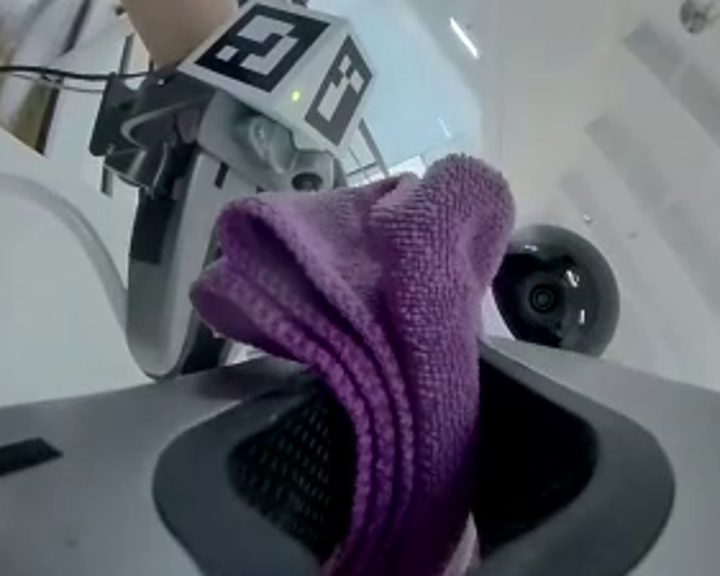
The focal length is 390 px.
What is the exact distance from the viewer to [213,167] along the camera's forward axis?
0.17 meters

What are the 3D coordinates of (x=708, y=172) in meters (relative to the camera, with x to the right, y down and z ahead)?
(3.268, -0.836, 2.677)

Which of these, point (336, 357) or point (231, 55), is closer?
point (336, 357)

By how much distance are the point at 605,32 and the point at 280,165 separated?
4.03m

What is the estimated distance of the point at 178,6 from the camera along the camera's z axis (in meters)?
0.21

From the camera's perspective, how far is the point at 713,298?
11.148 ft

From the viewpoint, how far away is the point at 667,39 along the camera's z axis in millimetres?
2179

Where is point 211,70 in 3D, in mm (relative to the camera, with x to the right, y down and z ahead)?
(-74, -96, 158)

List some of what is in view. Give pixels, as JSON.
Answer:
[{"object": "cloth", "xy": [370, 375]}, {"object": "black dome", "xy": [544, 293]}]

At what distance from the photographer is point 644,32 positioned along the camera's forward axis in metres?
2.36

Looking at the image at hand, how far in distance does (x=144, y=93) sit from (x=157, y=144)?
1.04 inches

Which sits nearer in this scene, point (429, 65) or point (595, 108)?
point (595, 108)

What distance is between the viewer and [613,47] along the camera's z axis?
2.82m

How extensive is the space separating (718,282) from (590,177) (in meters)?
2.23

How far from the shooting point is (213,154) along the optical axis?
0.16 m

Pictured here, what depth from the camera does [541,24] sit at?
2481 millimetres

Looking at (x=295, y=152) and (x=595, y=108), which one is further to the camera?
(x=595, y=108)

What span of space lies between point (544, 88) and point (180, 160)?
4.20 meters
